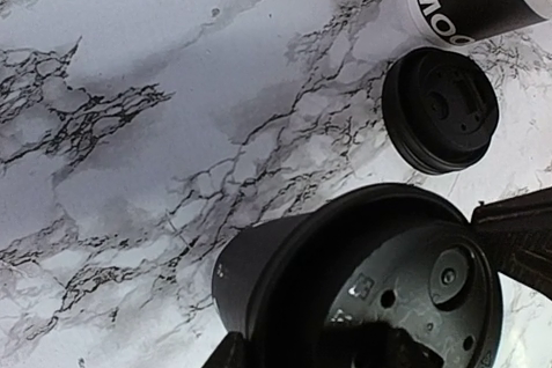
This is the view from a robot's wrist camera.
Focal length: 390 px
Input: Relative to the gripper in the camera image, which side does the black lid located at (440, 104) leave unoccupied, right or left?
Output: left
Input: If the black lid were pushed directly away from the centre of the photo, which way would it move in the image, left or right?
Output: right
